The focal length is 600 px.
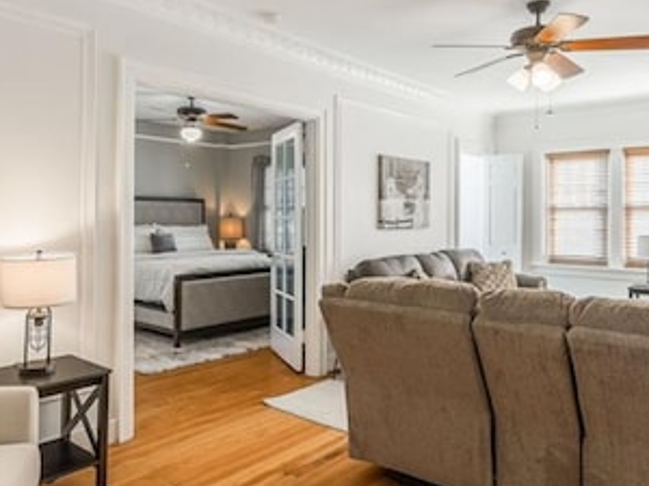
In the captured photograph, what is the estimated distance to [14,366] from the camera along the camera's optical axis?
9.61 feet

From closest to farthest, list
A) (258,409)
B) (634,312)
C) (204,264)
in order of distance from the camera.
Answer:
(634,312) < (258,409) < (204,264)

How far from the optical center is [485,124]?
743 cm

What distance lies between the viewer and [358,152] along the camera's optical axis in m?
5.29

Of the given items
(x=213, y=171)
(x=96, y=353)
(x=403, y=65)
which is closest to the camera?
(x=96, y=353)

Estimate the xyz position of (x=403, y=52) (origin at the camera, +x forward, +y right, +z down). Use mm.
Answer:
(4716, 617, -1520)

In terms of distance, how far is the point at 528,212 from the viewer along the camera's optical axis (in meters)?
7.40

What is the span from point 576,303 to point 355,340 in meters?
1.04

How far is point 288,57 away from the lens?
446 cm

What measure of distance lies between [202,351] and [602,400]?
161 inches

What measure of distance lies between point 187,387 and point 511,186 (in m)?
4.52

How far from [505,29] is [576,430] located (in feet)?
9.02

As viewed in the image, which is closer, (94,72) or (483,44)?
(94,72)

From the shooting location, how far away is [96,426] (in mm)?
3145

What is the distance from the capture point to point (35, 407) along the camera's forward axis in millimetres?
2353

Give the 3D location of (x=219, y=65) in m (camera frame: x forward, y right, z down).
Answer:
(3.93, -0.71, -1.19)

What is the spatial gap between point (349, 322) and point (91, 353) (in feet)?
4.84

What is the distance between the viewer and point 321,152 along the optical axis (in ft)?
16.0

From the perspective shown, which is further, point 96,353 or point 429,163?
point 429,163

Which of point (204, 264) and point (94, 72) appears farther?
point (204, 264)

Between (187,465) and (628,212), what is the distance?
5.58 metres

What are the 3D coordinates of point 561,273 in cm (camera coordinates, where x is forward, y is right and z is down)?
(716, 275, 34)

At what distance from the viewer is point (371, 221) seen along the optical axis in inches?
216
